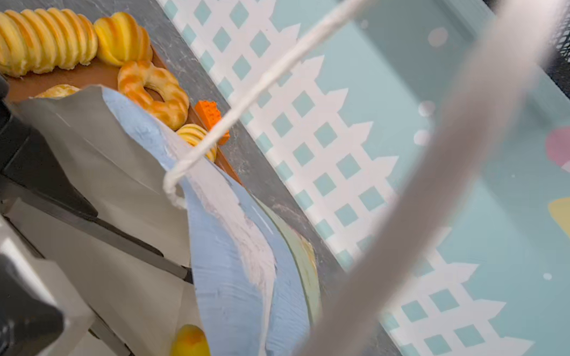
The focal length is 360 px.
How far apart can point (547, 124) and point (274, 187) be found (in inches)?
13.57

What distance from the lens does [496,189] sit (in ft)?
1.743

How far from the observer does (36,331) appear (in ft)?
0.239

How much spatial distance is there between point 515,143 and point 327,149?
240 millimetres

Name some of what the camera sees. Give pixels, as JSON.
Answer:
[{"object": "white cord handle", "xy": [412, 239]}]

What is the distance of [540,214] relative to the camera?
517mm

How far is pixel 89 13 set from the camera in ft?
1.657

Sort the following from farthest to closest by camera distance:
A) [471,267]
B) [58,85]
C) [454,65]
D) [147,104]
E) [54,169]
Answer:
1. [471,267]
2. [454,65]
3. [147,104]
4. [58,85]
5. [54,169]

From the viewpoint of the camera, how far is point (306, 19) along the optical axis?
58.6 cm

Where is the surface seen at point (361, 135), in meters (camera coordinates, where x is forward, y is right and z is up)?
(0.590, 0.109, 0.058)

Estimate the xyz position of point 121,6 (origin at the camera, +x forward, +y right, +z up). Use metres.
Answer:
(0.566, -0.265, 0.257)

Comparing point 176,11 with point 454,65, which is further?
point 176,11

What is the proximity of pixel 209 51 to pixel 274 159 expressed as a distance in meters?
0.221

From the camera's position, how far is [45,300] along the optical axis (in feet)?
0.265

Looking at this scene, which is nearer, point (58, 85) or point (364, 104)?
point (58, 85)

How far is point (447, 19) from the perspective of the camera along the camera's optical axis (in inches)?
20.22

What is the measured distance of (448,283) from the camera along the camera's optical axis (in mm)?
584

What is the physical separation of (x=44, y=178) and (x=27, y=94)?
0.285m
